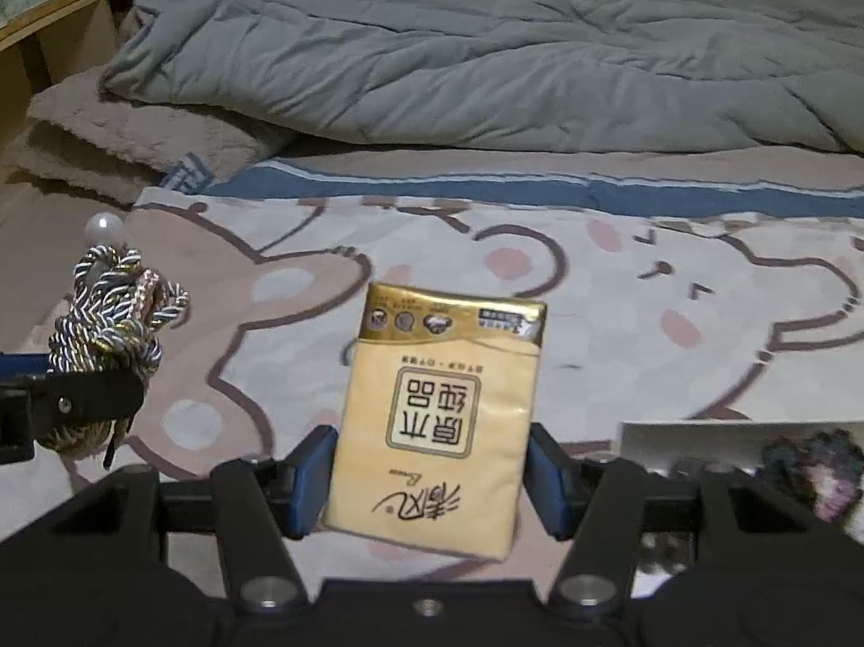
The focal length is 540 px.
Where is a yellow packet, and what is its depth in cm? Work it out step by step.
Location: (430, 451)
Edge pixels: (416, 546), (455, 295)
Size in the image = sqrt((455 - 416)^2 + (546 - 295)^2) = 254 px
Actual size: about 6.1 cm
Distance = focal length * actual size / size in the image = 540 * 6.1 / 254 = 13.0 cm
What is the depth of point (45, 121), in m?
0.654
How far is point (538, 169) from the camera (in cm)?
65.2
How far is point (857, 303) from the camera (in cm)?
39.6
